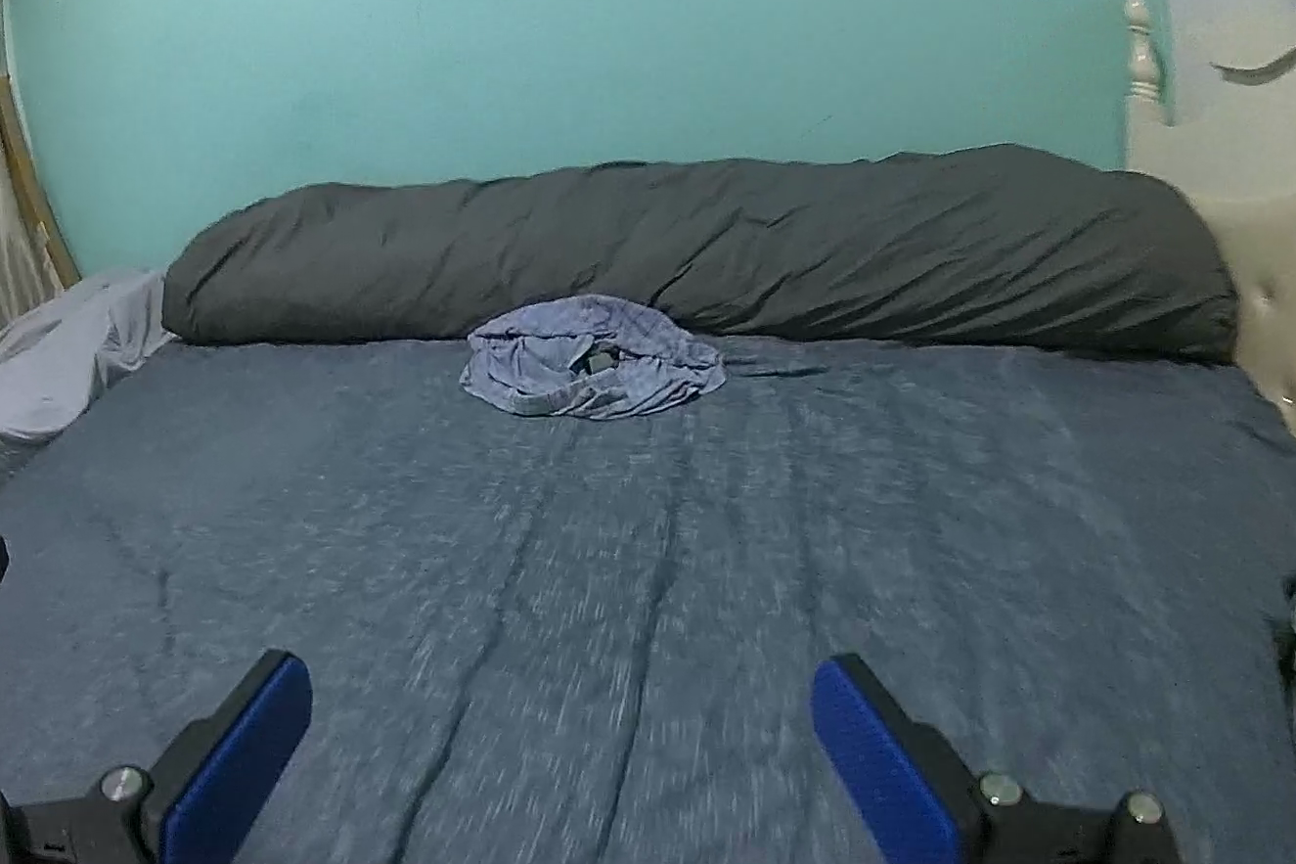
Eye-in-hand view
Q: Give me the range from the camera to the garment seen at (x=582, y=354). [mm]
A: 649 millimetres.
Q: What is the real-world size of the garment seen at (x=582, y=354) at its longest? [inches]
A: Approximately 11.1 inches.
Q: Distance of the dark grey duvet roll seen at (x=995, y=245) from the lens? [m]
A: The dark grey duvet roll seen at (x=995, y=245) sits about 0.535 metres away.
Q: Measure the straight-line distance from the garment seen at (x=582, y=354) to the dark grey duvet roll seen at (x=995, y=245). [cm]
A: Somewhere around 52.0 centimetres.
